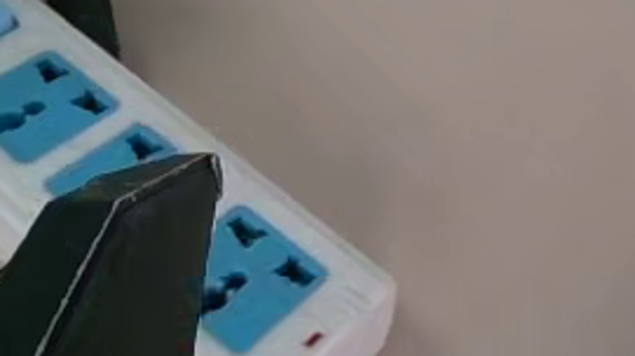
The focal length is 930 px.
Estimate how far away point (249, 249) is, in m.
0.236
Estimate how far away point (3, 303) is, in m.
0.065
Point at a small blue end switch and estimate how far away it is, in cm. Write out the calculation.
Location: (261, 275)
Opposite edges: (207, 328), (282, 236)
Size in pixels = √((282 - 207)² + (328 - 236)²) = 119 px
True size ≈ 3.1 cm
Depth = focal length · true size / size in pixels = 930 · 3.1 / 119 = 24.2 cm
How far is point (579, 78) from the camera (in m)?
0.360
